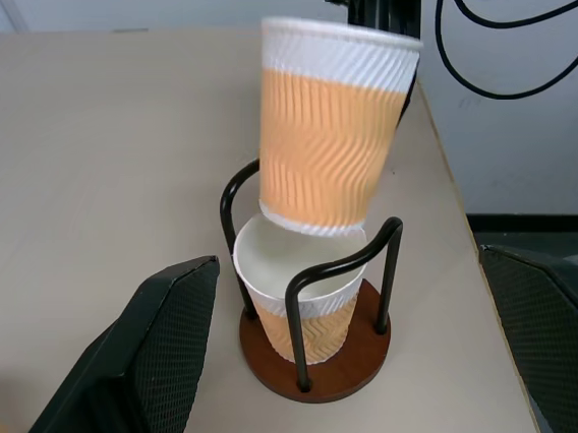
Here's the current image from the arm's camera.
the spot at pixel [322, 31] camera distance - 15 centimeters
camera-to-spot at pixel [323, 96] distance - 16 centimeters
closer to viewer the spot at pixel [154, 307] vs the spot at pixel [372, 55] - The spot at pixel [154, 307]
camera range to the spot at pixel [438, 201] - 35 centimeters
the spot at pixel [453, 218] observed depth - 34 centimeters
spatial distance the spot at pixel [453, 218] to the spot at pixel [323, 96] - 23 centimeters
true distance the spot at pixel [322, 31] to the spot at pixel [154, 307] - 12 centimeters
